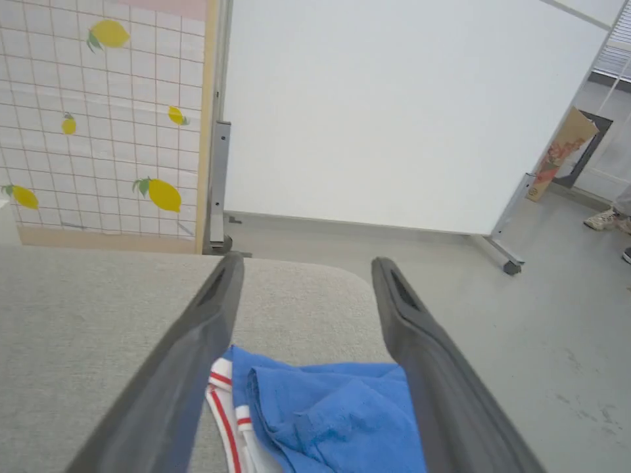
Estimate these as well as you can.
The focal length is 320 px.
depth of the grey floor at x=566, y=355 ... 100 cm
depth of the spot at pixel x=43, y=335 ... 27 cm
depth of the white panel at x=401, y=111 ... 107 cm
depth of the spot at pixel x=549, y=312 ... 117 cm
